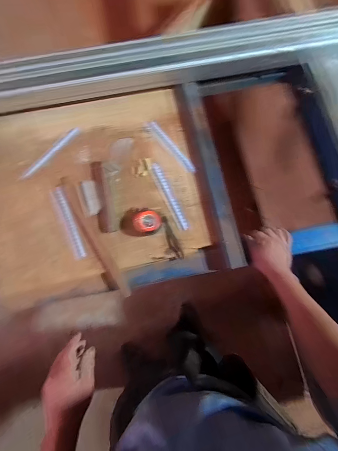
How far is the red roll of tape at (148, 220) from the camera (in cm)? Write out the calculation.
Edge pixels: (132, 222), (162, 222)
Actual size: about 7.2 cm
Size in pixels = 162 - 132 = 30 px
Focal length: about 240 px
Distance from the camera = focal length * actual size / size in pixels = 240 * 7.2 / 30 = 57.6 cm
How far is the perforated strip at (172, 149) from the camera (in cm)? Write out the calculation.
Edge pixels: (148, 122), (194, 173)
Actual size: about 18.5 cm
Size in pixels = sqrt((194 - 148)^2 + (173 - 122)^2) = 69 px
Distance from the camera = focal length * actual size / size in pixels = 240 * 18.5 / 69 = 64.3 cm
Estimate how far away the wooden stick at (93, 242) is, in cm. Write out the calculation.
Edge pixels: (62, 177), (125, 297)
Actual size: about 33.6 cm
Size in pixels = sqrt((125 - 62)^2 + (297 - 177)^2) = 136 px
Distance from the camera = focal length * actual size / size in pixels = 240 * 33.6 / 136 = 59.3 cm
